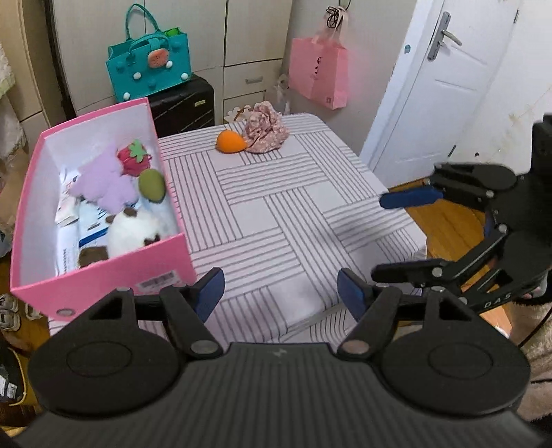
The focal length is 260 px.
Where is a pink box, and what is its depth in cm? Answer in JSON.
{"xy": [104, 279], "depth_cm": 19.3}
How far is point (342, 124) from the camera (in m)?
1.05
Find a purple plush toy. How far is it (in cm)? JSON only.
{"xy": [104, 181], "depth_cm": 29.4}
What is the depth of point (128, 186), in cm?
31.2
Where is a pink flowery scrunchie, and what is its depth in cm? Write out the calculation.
Pixel: (266, 132)
Opposite edges: (245, 128), (284, 126)
Apparent span = sqrt((284 - 245)**2 + (128 - 126)**2) = 39 px
True span ~ 7.2 cm
Distance = focal length * true span / apparent span = 260 * 7.2 / 39 = 48.0 cm
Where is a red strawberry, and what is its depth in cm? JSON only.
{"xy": [133, 160], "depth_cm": 36.1}
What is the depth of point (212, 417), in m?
0.04
